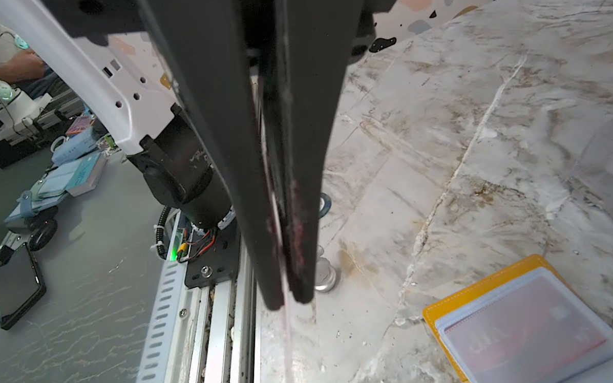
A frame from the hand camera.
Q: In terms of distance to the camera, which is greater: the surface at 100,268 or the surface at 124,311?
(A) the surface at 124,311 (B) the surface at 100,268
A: (B)
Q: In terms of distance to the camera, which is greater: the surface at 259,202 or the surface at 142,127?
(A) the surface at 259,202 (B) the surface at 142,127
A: (B)
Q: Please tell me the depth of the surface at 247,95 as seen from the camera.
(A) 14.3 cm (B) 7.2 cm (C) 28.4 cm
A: (B)
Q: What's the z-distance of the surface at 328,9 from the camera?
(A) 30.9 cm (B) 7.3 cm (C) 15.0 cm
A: (B)
